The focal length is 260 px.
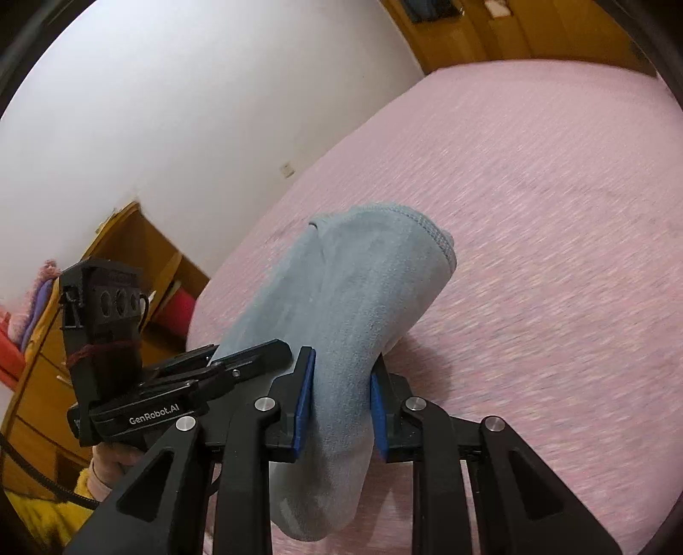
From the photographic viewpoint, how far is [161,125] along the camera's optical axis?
3.344 ft

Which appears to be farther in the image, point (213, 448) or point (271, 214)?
point (271, 214)

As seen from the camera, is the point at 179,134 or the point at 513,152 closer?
the point at 513,152

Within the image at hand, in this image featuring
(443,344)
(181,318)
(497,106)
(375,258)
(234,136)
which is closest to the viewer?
(375,258)

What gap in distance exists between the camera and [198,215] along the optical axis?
4.305ft

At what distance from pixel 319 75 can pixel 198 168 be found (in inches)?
47.28

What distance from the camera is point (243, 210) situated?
150.8 centimetres

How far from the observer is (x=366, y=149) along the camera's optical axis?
22.10 inches

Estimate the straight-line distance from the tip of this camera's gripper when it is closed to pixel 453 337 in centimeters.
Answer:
10.0

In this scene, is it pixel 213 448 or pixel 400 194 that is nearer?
pixel 213 448

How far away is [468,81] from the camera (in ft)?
2.144

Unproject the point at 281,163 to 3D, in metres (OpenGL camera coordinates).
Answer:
(-0.401, 0.812, -1.582)

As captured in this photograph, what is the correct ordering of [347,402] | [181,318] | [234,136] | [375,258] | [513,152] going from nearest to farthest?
1. [347,402]
2. [375,258]
3. [513,152]
4. [181,318]
5. [234,136]

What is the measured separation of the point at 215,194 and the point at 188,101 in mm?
646

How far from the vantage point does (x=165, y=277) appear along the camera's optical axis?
99.5 cm

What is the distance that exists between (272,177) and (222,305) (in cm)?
136.0

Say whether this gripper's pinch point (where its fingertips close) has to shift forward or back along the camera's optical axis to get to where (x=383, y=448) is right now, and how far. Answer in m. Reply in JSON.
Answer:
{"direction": "back", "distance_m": 0.064}

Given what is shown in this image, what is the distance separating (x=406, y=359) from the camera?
196mm

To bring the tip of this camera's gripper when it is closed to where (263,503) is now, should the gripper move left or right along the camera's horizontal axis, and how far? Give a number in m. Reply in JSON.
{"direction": "left", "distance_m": 0.019}

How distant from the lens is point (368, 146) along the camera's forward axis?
0.564 m

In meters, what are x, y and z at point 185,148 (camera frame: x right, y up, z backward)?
(-0.894, 0.784, -1.151)

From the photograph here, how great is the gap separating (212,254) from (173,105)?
3.237 feet

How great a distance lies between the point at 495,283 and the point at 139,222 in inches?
52.08

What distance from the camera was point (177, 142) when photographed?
3.649 feet

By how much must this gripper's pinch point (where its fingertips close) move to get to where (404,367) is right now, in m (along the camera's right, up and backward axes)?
(0.047, -0.027, -0.064)

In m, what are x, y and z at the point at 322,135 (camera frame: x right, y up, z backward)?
(-0.146, 1.113, -1.716)
